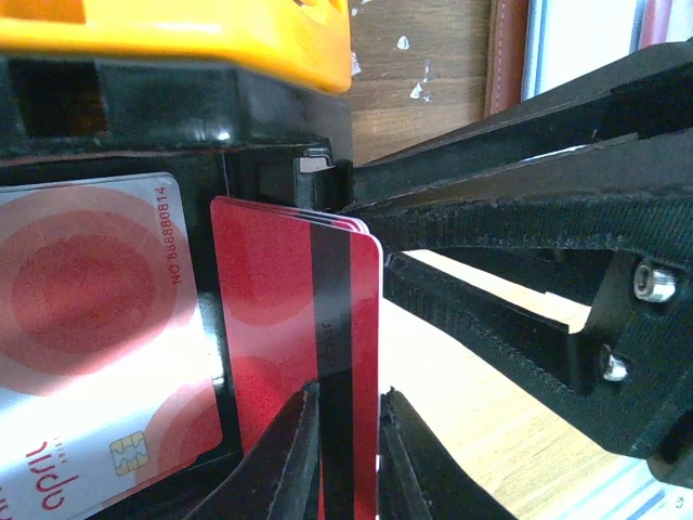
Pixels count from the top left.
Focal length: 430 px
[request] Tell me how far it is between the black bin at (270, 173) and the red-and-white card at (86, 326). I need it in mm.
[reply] Roughly 62 millimeters.
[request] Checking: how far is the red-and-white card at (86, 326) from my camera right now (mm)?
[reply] Depth: 107 millimeters.
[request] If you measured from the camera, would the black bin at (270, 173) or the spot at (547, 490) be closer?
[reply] The black bin at (270, 173) sits closer.
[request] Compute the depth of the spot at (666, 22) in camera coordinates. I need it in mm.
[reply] 186 millimeters, roughly.
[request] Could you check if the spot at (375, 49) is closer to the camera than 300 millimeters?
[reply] Yes.
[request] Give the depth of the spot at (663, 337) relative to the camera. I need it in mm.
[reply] Somewhere near 70 millimeters.
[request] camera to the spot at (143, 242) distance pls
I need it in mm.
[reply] Roughly 112 millimeters.
